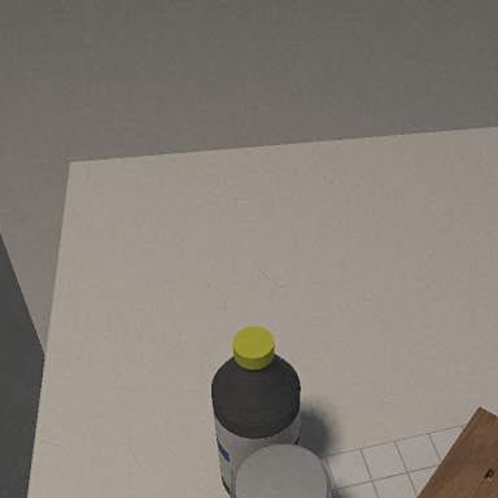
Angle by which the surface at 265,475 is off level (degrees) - 0 deg
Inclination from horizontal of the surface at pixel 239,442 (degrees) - 90 deg
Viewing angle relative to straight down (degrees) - 47 deg
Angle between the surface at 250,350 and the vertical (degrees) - 88 deg
